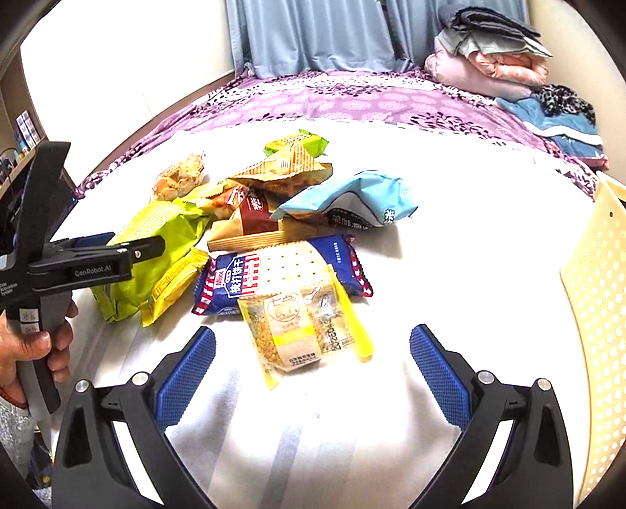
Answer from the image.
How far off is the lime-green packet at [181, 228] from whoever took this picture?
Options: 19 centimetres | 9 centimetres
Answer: 19 centimetres
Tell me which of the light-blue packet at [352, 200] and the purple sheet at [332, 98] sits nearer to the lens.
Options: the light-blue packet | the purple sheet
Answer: the light-blue packet
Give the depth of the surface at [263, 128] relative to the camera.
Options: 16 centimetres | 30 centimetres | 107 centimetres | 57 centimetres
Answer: 57 centimetres
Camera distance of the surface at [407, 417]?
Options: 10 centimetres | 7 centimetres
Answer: 10 centimetres
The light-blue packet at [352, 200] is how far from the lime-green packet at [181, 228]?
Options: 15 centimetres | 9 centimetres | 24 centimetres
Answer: 15 centimetres
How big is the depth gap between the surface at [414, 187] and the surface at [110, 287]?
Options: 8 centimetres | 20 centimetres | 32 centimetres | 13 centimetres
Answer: 8 centimetres
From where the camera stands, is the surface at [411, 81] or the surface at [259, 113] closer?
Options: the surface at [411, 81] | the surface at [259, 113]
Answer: the surface at [259, 113]
